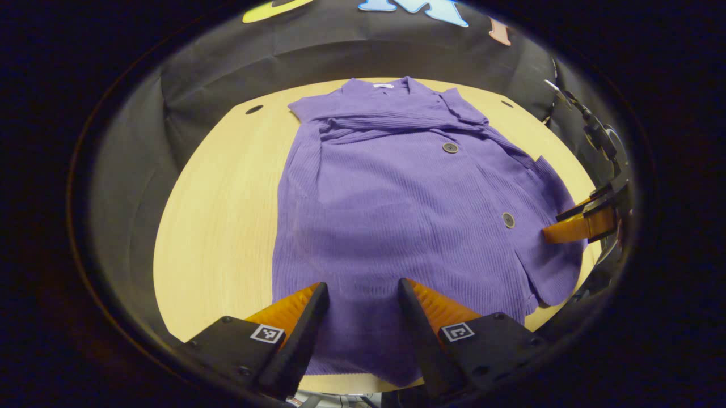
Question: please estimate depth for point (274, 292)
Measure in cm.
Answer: 13.7 cm

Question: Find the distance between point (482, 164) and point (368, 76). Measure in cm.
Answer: 54.5 cm

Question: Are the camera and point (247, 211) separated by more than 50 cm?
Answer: no

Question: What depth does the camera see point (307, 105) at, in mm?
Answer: 304 mm

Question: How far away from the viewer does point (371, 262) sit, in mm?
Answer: 153 mm

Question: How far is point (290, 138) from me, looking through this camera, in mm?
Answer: 277 mm

